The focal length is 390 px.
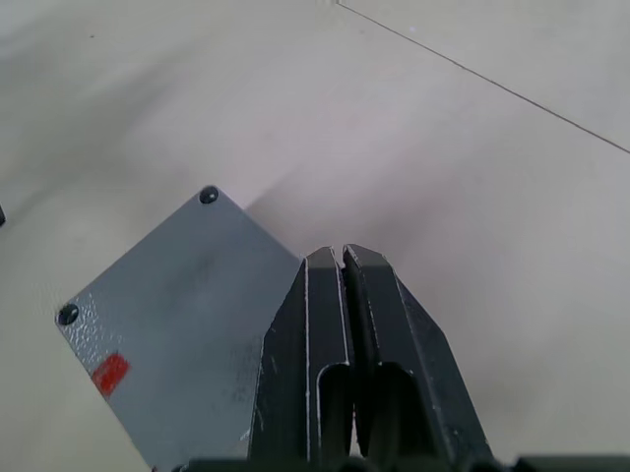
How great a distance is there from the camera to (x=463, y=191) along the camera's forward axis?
0.580ft

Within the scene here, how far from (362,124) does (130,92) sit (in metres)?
0.163

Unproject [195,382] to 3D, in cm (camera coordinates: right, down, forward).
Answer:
(-3.5, 4.3, 11.2)

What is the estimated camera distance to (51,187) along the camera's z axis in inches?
9.13

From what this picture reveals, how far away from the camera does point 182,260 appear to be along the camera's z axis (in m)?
0.135

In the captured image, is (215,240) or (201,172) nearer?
(215,240)

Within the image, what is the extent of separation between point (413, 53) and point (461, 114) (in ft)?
0.179

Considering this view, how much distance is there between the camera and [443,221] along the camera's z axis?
0.172 m

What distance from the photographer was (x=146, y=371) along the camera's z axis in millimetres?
115

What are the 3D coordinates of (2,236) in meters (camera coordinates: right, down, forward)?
(-0.183, 0.002, 0.222)

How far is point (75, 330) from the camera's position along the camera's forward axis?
12.5cm

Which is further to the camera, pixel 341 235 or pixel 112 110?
pixel 112 110

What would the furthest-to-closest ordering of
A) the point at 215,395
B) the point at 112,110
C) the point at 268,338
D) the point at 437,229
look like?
1. the point at 112,110
2. the point at 437,229
3. the point at 215,395
4. the point at 268,338

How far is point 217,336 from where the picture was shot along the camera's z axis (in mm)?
118

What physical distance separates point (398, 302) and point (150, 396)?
8.3 centimetres

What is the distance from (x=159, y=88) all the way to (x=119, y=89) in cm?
3.2

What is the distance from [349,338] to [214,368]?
0.210 ft

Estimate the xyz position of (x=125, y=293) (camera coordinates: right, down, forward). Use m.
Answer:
(-0.065, 0.020, 0.131)

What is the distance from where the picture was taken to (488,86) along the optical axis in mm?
202

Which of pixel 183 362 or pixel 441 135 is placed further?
pixel 441 135

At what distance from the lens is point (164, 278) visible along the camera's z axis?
0.432 feet

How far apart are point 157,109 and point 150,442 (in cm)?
20.3

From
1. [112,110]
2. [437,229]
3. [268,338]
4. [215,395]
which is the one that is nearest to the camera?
[268,338]
